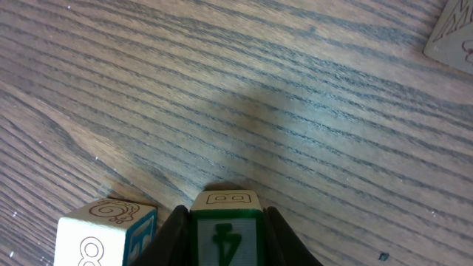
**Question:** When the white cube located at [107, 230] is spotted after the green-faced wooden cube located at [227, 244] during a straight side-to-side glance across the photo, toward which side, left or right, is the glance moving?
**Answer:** left

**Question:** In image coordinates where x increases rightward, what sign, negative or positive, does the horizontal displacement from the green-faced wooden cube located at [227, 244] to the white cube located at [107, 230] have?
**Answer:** negative

